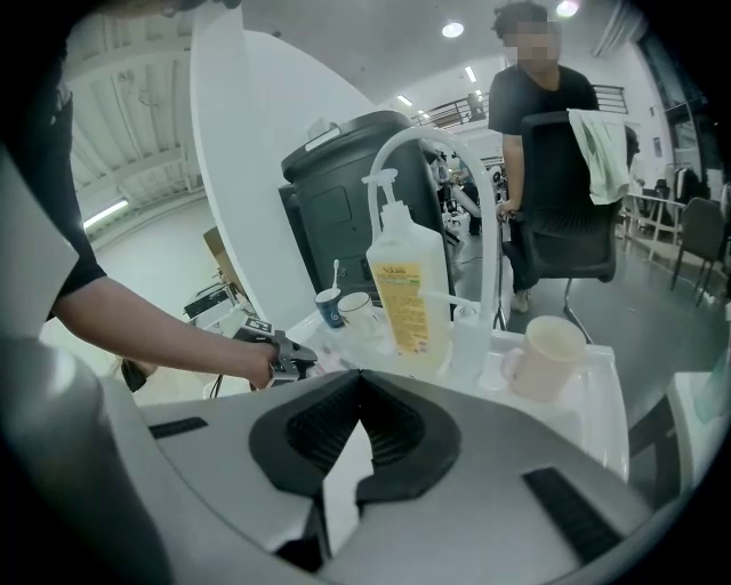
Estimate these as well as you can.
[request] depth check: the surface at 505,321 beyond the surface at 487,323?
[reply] yes
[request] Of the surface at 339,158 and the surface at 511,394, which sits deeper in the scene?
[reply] the surface at 339,158
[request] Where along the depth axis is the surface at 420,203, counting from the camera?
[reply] about 19.4 in
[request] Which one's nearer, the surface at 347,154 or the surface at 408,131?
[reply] the surface at 408,131
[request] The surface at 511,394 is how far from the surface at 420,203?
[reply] about 20.6 in
